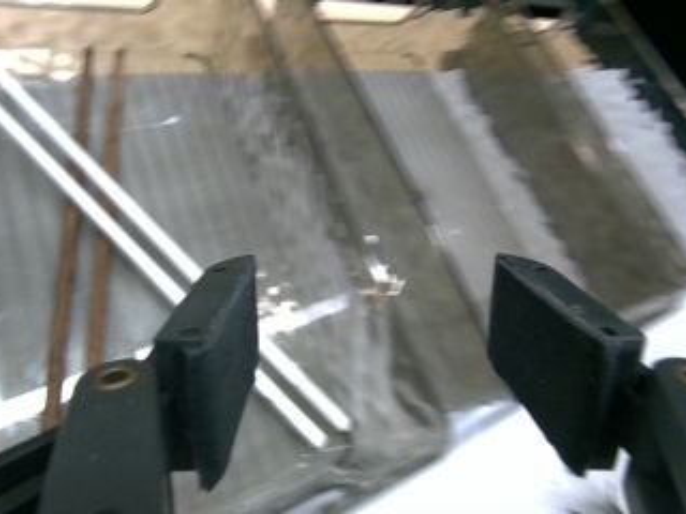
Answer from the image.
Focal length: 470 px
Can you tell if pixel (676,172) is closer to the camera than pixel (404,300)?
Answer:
Nope
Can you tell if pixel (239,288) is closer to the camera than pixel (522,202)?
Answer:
Yep
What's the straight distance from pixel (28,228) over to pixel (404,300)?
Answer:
17.9 centimetres
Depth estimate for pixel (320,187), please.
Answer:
20.9 centimetres
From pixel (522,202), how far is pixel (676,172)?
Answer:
18.9 centimetres
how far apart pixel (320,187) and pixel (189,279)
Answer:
8.0 centimetres
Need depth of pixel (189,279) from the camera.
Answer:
22.8 centimetres
